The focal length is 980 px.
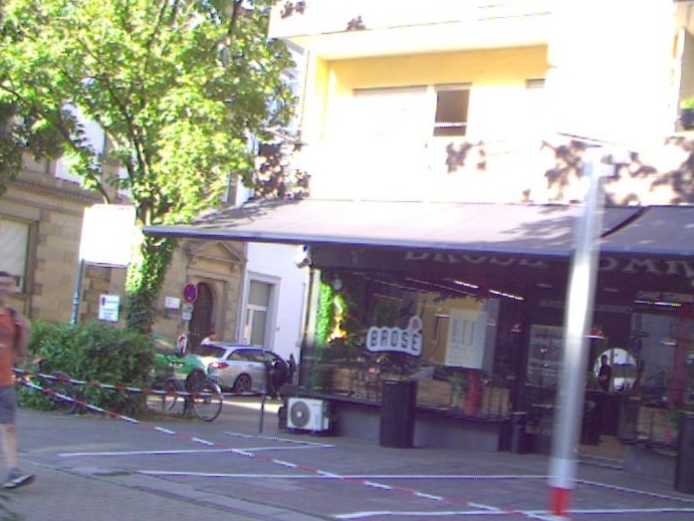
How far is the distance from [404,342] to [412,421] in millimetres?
1386

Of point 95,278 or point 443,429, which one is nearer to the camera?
point 443,429

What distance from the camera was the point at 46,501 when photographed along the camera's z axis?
7.97 meters

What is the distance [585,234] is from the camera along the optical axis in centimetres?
1119

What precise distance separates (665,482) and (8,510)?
29.6 ft

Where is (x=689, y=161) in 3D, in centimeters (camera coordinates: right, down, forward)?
(121, -34, 346)

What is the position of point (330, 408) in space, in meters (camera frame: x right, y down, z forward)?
(-0.27, 2.41, 16.50)

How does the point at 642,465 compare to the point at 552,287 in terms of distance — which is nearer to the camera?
the point at 642,465

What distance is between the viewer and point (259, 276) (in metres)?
34.3

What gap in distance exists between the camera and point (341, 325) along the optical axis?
1718 cm

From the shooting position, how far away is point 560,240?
11.0 metres

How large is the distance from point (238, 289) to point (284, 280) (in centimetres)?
243

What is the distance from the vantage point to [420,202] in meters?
14.1

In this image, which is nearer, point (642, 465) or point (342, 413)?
point (642, 465)

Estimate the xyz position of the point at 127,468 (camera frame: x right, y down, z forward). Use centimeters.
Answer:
(-221, 203, 996)

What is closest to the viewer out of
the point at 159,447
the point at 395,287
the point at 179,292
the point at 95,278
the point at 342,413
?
the point at 159,447

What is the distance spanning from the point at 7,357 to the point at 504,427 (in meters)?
8.51

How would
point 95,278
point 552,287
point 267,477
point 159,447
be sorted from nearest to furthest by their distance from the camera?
1. point 267,477
2. point 159,447
3. point 552,287
4. point 95,278

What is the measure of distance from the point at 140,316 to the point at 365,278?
398 centimetres

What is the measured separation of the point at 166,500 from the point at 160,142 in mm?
8531

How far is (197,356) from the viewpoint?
2856cm

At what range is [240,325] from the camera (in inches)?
1314

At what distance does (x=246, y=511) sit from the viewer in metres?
8.32
